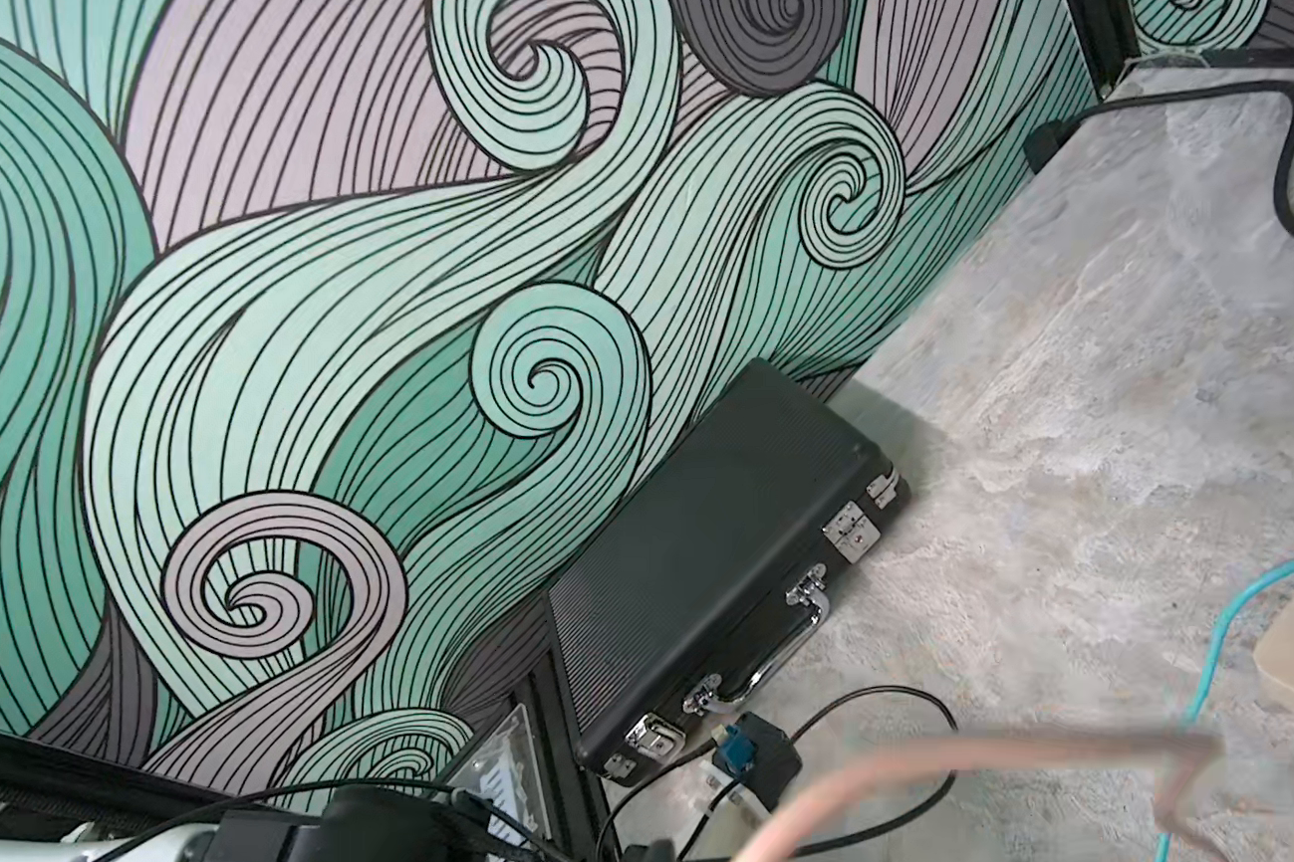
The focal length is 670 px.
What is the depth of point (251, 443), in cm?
49.2
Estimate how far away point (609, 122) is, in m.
0.494
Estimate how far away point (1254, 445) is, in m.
0.361
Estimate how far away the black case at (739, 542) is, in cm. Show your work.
Physical size ≈ 28.5 cm
Edge pixels: (573, 729), (846, 423)
Size in pixels = sqrt((846 - 573)^2 + (729 - 423)^2) = 410 px
Depth = focal length * physical size / size in pixels = 670 * 28.5 / 410 = 46.6 cm
